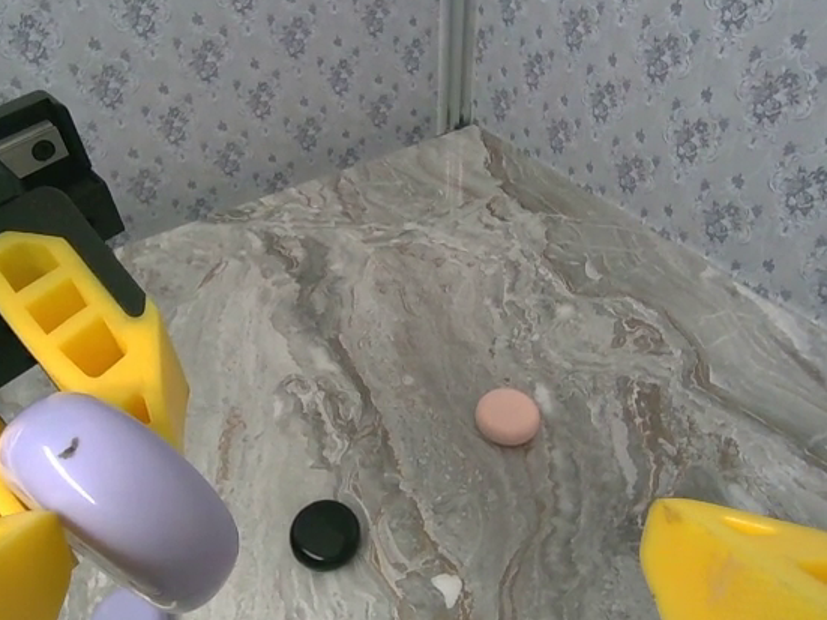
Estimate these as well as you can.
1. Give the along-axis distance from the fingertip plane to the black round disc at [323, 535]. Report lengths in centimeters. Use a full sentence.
To be level with the black round disc at [323, 535], the gripper must still advance 22.7 cm.
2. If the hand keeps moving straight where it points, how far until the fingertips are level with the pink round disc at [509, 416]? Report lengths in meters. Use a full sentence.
For the fingertips to be even with the pink round disc at [509, 416], the arm must advance 0.308 m.
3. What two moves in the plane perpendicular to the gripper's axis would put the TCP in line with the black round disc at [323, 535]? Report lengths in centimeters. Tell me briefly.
Shift 1.7 cm to the left and 23.6 cm down.
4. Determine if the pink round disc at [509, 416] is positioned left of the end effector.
no
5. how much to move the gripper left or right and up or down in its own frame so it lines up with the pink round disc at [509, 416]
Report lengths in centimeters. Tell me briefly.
Move 12.6 cm to the right and 19.7 cm down.
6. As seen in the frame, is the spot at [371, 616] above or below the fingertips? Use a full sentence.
In the frame, the spot at [371, 616] is below the fingertips.
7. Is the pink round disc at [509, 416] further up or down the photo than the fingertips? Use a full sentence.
The pink round disc at [509, 416] is further up in the photo.
